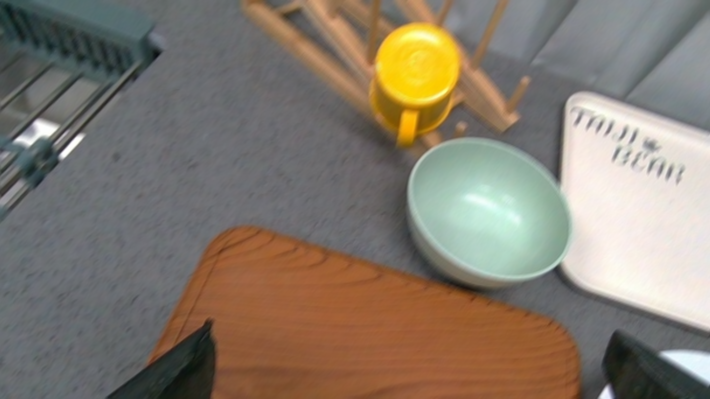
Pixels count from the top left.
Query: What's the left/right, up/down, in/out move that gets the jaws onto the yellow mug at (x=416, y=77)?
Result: 3.1 cm right, then 1.0 cm up, then 30.7 cm forward.
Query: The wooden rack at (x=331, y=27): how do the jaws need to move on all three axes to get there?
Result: 4.0 cm left, then 4.0 cm up, then 40.9 cm forward.
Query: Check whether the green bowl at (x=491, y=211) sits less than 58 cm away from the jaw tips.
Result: Yep.
